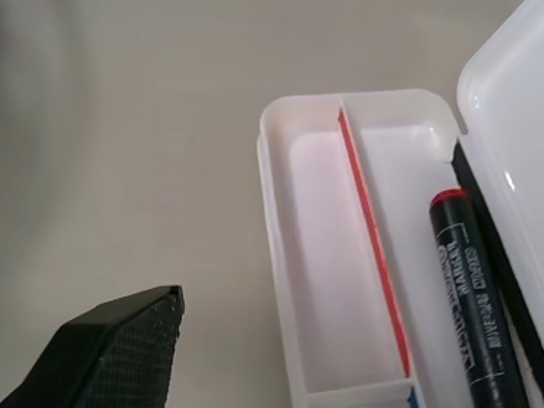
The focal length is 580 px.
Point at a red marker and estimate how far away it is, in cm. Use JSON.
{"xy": [489, 360], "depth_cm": 19.3}
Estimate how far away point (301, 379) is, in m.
0.200
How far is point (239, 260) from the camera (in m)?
0.229
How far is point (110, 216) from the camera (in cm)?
23.6
